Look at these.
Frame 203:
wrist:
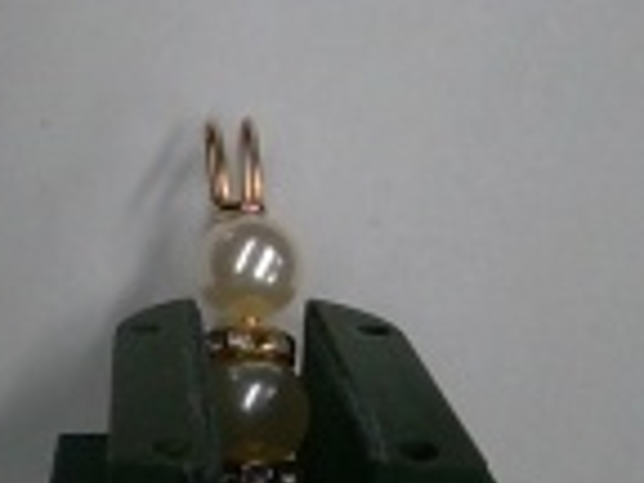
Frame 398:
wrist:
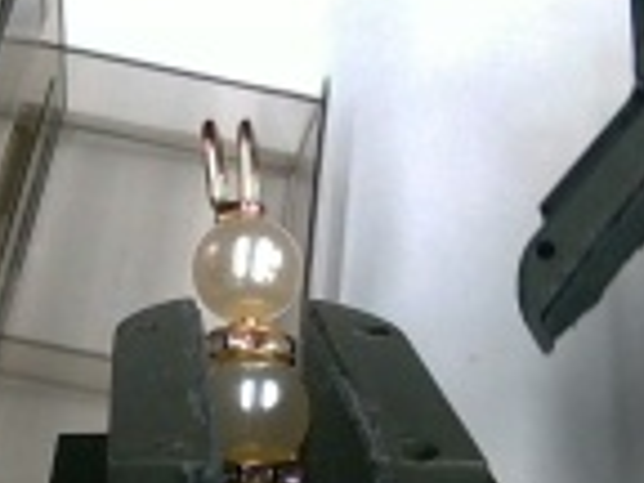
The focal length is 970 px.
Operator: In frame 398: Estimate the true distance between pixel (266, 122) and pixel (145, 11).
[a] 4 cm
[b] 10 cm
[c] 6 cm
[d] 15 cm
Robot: c
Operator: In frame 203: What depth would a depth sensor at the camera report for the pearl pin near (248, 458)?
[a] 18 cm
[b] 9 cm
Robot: b
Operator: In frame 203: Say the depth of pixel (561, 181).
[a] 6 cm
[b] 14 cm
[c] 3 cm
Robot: b
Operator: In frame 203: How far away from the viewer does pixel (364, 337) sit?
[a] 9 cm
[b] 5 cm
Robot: a
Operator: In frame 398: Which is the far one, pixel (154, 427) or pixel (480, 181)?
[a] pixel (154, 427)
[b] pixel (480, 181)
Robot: b
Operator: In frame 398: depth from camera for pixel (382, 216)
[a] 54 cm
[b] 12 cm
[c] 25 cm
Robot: c
